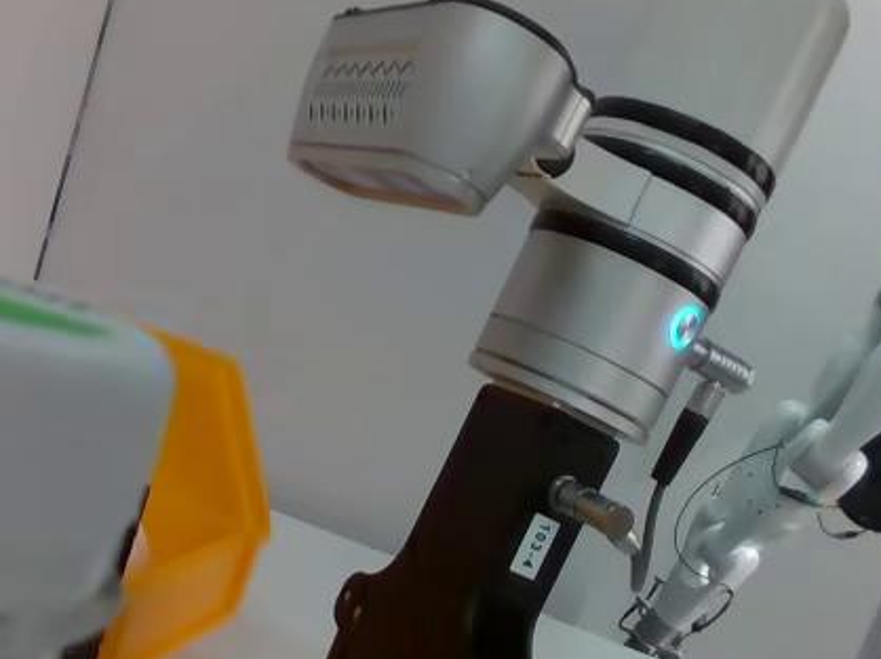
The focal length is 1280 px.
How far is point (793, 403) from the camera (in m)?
2.11
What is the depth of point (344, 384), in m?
0.81
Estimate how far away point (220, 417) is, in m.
0.49
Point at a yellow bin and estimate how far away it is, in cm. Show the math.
Location: (205, 516)
Edge pixels: (175, 649), (217, 355)
Size in the image = √((217 − 175)² + (649 − 355)²) = 297 px
Actual size ≈ 11.6 cm
Depth = focal length × actual size ÷ size in the image = 1280 × 11.6 ÷ 297 = 50.0 cm
